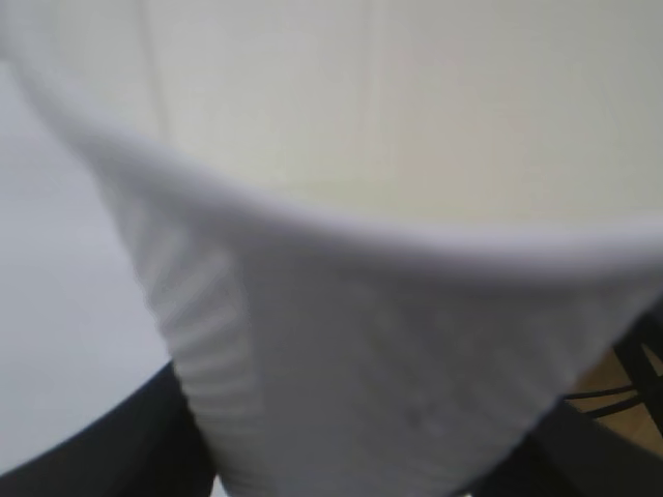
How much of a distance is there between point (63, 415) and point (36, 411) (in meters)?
0.013

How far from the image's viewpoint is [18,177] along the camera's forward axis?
376mm

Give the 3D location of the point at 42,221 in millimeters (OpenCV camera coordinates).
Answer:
(-196, -7, 349)

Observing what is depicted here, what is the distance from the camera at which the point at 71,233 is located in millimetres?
344

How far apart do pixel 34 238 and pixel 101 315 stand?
0.286 ft

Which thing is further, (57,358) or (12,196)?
(12,196)

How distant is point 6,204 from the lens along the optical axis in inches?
14.04

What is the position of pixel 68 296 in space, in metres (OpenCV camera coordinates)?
(-0.154, 0.038, 0.302)

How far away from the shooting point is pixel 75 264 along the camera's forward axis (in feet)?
1.057

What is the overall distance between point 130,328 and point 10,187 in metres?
0.166

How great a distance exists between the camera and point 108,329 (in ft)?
0.936

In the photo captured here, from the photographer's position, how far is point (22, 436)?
235mm

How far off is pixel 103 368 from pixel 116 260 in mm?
84

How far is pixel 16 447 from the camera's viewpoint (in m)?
0.230

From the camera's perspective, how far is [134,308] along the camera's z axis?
0.300 metres

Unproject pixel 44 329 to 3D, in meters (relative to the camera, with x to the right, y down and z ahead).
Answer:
(-0.158, 0.054, 0.282)

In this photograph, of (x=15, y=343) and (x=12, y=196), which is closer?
(x=15, y=343)

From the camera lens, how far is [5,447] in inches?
9.05

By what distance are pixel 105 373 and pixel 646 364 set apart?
30.0 cm

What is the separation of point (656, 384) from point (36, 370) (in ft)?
1.089
